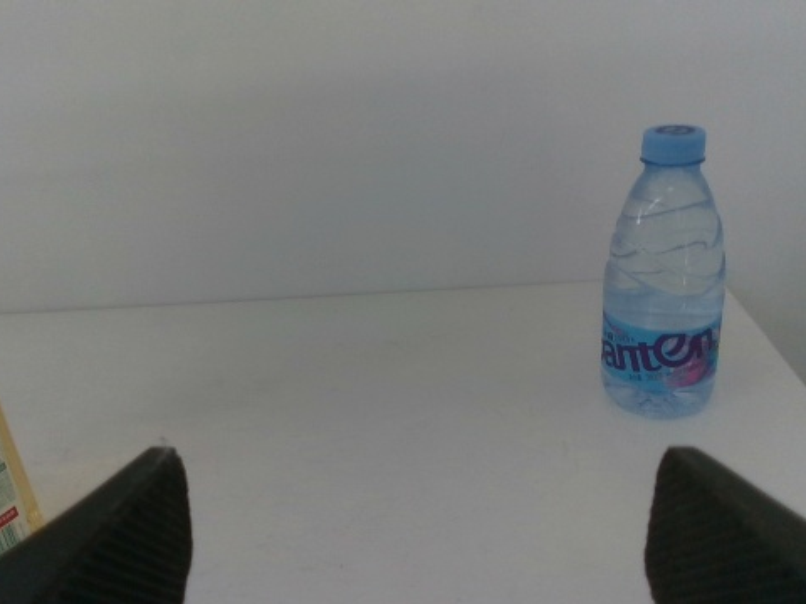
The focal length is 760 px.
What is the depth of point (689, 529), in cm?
10.4
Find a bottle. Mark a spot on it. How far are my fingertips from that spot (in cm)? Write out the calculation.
Where the fingertips would meet: at (415, 510), depth ≈ 11.9 cm
Bottle: at (665, 275), depth ≈ 41.6 cm
Forward = object depth - fingertip depth = 41.6 - 11.9 = 29.7 cm
Right of the fingertips ≈ 15.5 cm
Down from the fingertips ≈ -4.8 cm
Distance = √(forward² + right² + down²) = √(29.7² + 15.5² + (-4.8)²) = 33.8 cm
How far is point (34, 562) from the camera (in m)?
0.082
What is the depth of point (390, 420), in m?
0.470
